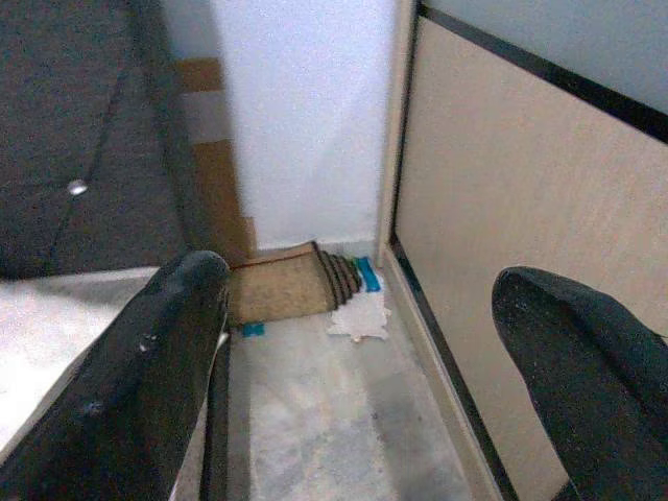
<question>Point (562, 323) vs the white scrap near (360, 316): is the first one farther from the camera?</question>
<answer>no</answer>
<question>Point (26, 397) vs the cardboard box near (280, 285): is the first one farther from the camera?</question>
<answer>no</answer>
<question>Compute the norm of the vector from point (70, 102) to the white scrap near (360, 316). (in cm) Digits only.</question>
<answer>78.2</answer>
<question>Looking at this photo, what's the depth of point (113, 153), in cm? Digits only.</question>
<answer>56.9</answer>
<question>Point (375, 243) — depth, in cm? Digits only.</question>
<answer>122.5</answer>
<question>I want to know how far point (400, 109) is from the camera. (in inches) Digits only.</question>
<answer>37.9</answer>
